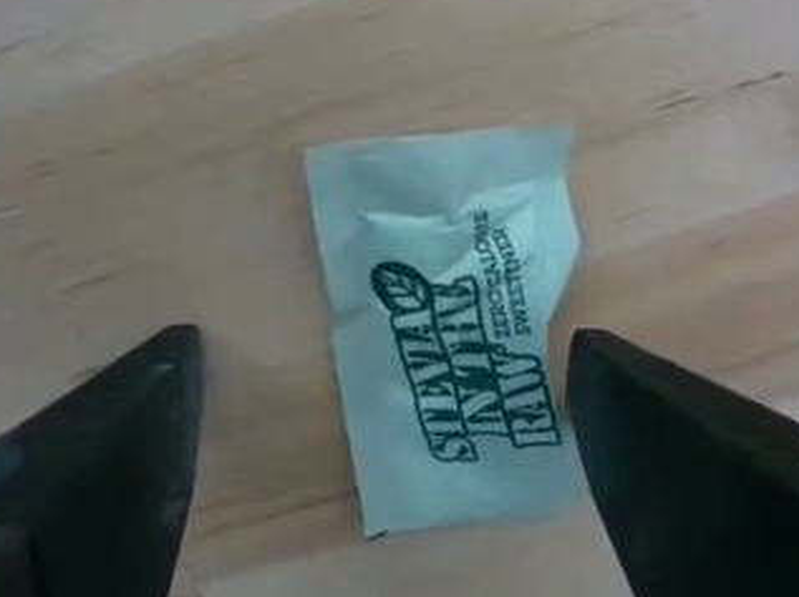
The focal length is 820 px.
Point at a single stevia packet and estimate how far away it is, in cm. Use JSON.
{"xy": [454, 326], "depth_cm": 10.8}
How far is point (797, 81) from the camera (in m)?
0.102
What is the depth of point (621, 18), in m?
0.097
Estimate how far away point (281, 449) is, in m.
0.116
